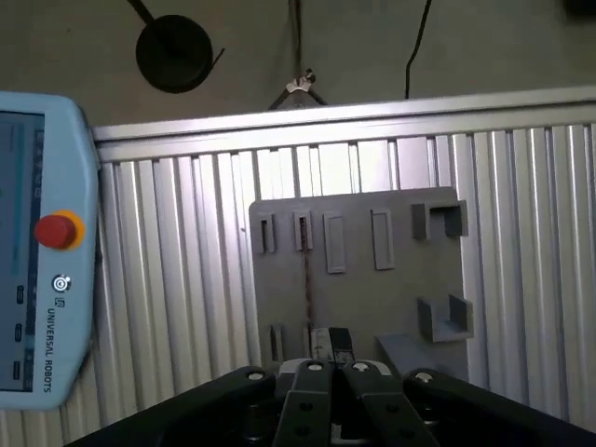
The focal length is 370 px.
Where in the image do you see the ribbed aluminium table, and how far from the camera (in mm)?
(187,279), 372 mm

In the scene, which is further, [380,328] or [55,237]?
[380,328]

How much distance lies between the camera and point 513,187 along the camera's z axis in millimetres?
372

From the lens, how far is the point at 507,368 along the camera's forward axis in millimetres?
375

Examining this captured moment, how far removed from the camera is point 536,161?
368 mm

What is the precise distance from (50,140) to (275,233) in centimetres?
22.2

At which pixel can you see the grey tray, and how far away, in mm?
(391, 299), 365 mm

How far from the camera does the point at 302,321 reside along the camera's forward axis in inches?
14.38

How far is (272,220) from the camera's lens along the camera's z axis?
34.7 centimetres

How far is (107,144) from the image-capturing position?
370mm

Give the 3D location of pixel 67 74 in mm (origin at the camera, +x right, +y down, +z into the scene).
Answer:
(-745, -495, 1173)

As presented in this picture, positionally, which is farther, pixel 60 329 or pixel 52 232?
pixel 60 329

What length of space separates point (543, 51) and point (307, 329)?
4.229 ft

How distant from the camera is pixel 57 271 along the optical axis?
335 millimetres

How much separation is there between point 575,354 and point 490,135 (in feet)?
0.790

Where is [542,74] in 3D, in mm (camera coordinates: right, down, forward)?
(778, -489, 1160)

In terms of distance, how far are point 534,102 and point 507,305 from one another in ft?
0.678

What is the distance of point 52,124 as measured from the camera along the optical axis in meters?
0.331

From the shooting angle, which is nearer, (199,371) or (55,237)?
(55,237)

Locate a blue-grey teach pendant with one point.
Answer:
[42, 279]
